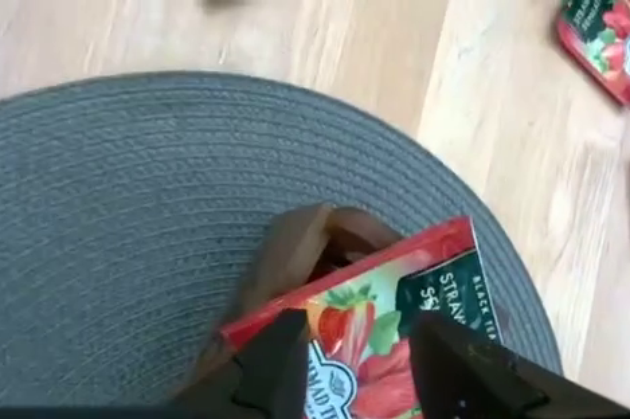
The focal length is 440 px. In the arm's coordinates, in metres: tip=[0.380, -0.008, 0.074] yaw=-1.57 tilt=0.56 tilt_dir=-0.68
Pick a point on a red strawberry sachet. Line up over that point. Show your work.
Red strawberry sachet: pixel (375, 343)
Spot straight below the gripper: (336, 314)
Error right in the image ≈ 0.012 m
Error up in the image ≈ -0.008 m
Image right, in the arm's axes = (cos(yaw), sin(yaw)) = (cos(-1.57), sin(-1.57)) = (0.001, -1.000)
Image up, in the arm's axes = (-sin(yaw), cos(yaw)) = (1.000, 0.001)
Move = error right * image right + error up * image up = 0.012 * (0.001, -1.000) + (-0.008) * (1.000, 0.001) = (-0.008, -0.012) m
Goal = tip + move = (0.380, -0.008) + (-0.008, -0.012) = (0.372, -0.020) m
Distance to move = sqrt((-0.008)^2 + (-0.012)^2) = 0.014 m
Lined up before the move (within 0.02 m)? 0.014 < 0.02, so yes
